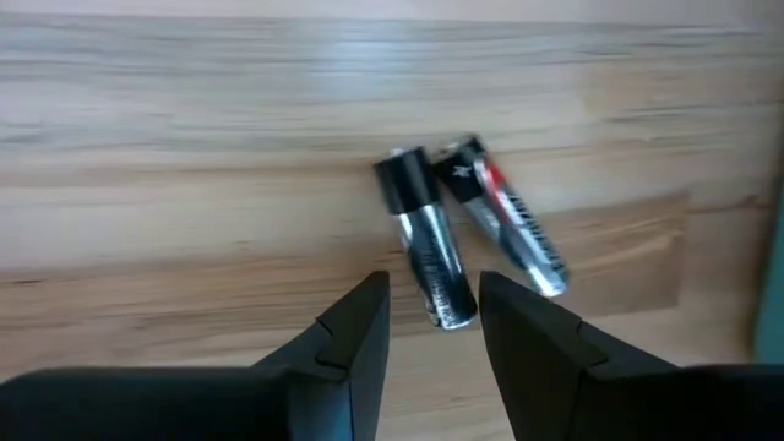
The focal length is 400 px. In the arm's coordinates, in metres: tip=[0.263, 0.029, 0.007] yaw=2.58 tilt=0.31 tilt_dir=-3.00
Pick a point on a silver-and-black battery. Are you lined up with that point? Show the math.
Silver-and-black battery: pixel (404, 173)
Spot straight below the gripper: (432, 293)
Error right in the picture ~ -0.009 m
Error up in the picture ~ 0.033 m
Picture right, in the arm's axes = (cos(yaw), sin(yaw)) = (cos(2.58), sin(2.58)) = (-0.846, 0.533)
Picture up, in the arm's axes = (-sin(yaw), cos(yaw)) = (-0.533, -0.846)
Move = error right * picture right + error up * picture up = -0.009 * (-0.846, 0.533) + 0.033 * (-0.533, -0.846) = (-0.010, -0.033) m
Target = tip + move = (0.263, 0.029) + (-0.010, -0.033) = (0.253, -0.004) m
Length of the move = sqrt((-0.010)**2 + (-0.033)**2) = 0.034 m
Lined up (within 0.02 m)? 0.034 >= 0.02, so no
